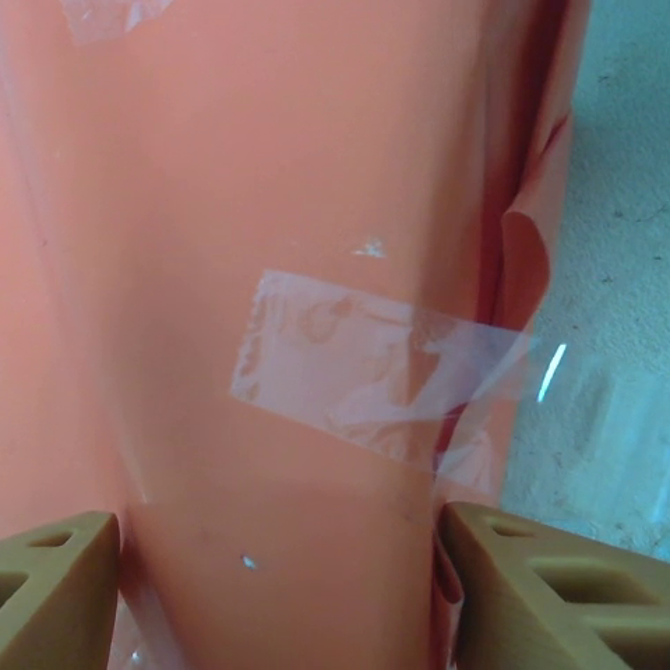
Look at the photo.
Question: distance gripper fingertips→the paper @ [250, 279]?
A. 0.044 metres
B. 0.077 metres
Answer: A

